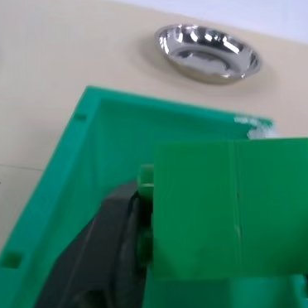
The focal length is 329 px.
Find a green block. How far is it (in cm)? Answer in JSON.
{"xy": [235, 208], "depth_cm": 7.7}
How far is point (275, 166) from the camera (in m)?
0.079
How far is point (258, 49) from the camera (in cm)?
58.7
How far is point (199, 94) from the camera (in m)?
0.424
